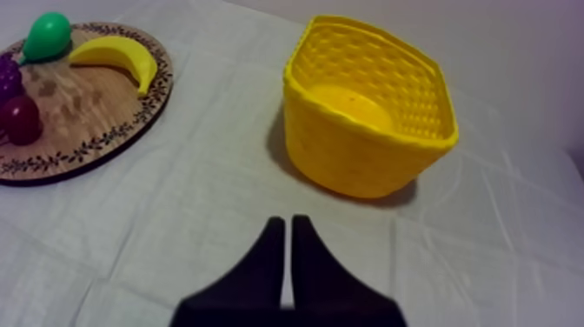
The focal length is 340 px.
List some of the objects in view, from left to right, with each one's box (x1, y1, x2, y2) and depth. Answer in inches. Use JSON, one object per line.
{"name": "round wooden board", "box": [0, 23, 173, 185], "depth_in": 12.3}
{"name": "red toy fruit", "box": [0, 96, 43, 145], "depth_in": 9.6}
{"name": "green toy pear", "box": [20, 12, 71, 64], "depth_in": 12.9}
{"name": "yellow toy banana", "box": [69, 36, 157, 97], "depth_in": 13.6}
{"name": "yellow basket", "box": [284, 16, 458, 198], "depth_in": 18.1}

